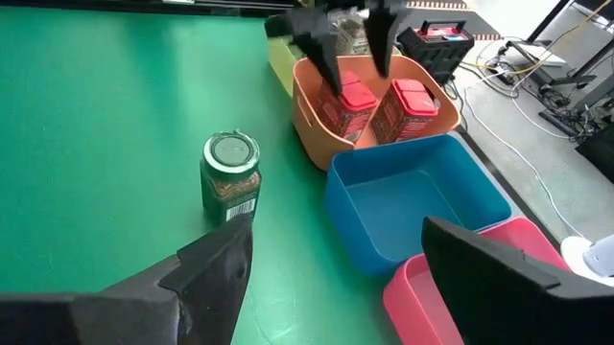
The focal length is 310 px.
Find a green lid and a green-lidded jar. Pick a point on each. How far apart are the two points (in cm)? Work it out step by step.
Green lid: pixel (231, 151), depth ≈ 24.7 cm
Green-lidded jar: pixel (231, 178), depth ≈ 24.4 cm
Difference in the image plane ≈ 2.1 cm
Depth difference = 24.7 - 24.4 = 0.3 cm
Straight-line distance = sqrt(difference in the image plane^2 + depth difference^2) = sqrt(2.1^2 + 0.3^2) = 2.1 cm
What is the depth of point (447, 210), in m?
0.404
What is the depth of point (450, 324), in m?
0.315
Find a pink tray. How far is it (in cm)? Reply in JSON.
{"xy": [414, 305], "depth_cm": 26.1}
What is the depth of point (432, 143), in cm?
39.2
